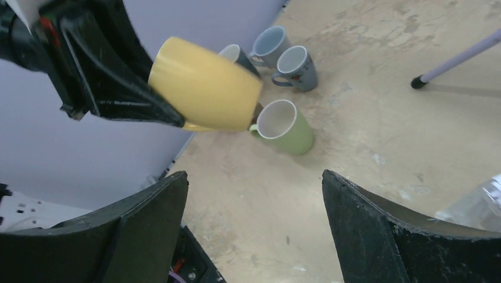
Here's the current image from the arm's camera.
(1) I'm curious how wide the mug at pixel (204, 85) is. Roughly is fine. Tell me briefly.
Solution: Probably around 10 cm.
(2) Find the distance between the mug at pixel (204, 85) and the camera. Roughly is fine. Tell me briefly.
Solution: Estimated at 24 cm.
